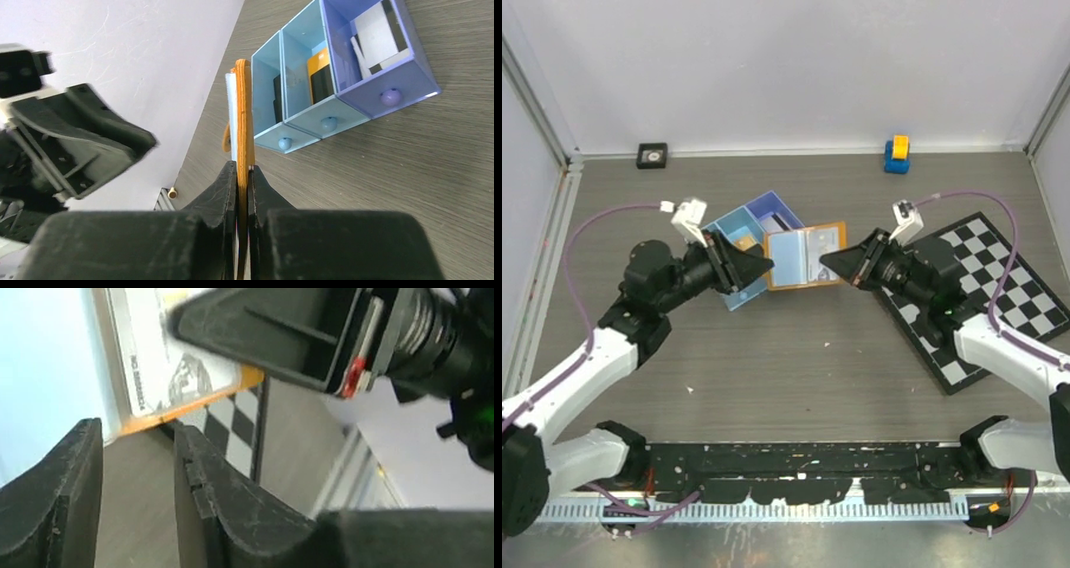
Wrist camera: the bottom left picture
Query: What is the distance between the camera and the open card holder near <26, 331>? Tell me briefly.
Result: It's roughly 19.2cm from the lens.
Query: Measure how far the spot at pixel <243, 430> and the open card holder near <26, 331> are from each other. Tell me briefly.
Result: It comes to 40.4cm.
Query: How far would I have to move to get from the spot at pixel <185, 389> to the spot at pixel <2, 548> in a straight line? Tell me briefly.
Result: I get 18.5cm.
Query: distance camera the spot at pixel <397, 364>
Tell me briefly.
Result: I'd say 30.4cm.
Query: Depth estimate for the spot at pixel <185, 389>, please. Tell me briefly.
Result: Maybe 24.6cm.
